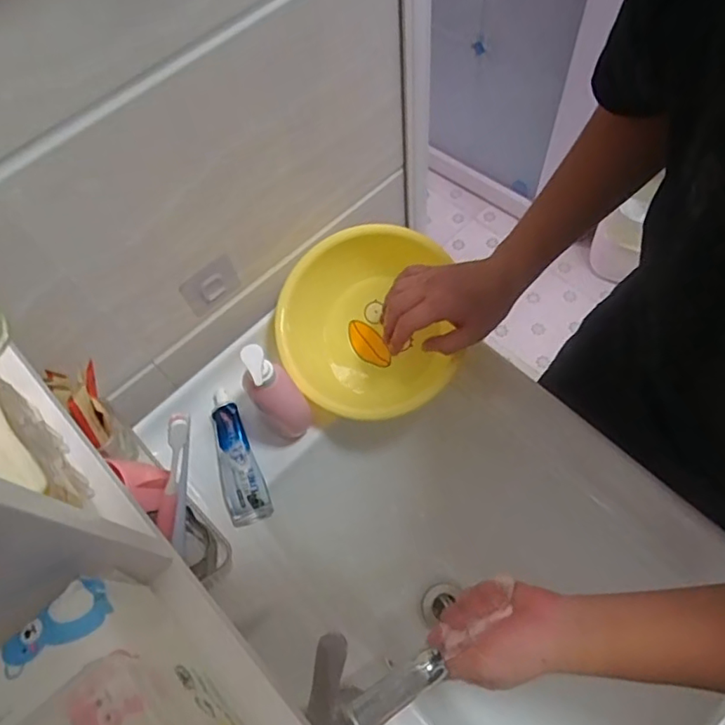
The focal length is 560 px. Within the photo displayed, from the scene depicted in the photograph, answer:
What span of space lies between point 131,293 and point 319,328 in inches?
9.44

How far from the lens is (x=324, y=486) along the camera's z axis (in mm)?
705

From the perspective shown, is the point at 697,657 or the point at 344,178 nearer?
the point at 697,657

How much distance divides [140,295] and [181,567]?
1.248 ft

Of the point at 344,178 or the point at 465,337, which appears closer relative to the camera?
the point at 465,337

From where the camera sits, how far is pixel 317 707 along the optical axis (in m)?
0.399

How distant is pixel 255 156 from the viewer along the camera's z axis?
59.6 centimetres

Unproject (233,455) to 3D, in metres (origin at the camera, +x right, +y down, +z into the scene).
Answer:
(-0.153, 0.110, 0.674)

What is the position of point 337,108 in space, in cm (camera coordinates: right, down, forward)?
(-2.7, -28.0, 62.7)

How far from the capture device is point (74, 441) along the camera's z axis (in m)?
0.325

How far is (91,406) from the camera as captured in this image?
0.540 m

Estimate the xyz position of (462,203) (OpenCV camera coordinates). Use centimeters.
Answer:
(31.5, -49.7, 176.0)

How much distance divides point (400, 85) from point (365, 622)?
0.642 meters

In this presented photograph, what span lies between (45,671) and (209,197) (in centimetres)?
48.0

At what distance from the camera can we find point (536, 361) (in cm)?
156.6

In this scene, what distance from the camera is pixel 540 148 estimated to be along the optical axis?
1571mm

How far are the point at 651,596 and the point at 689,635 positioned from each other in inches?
1.72

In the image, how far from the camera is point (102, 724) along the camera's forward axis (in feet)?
0.619

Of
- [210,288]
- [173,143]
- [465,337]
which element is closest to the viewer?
[173,143]

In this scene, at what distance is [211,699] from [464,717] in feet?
2.096

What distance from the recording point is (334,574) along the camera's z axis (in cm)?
69.2

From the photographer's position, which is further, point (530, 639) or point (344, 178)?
point (344, 178)

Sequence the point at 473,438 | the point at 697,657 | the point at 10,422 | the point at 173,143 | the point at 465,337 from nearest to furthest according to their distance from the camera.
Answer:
the point at 10,422 → the point at 697,657 → the point at 173,143 → the point at 465,337 → the point at 473,438
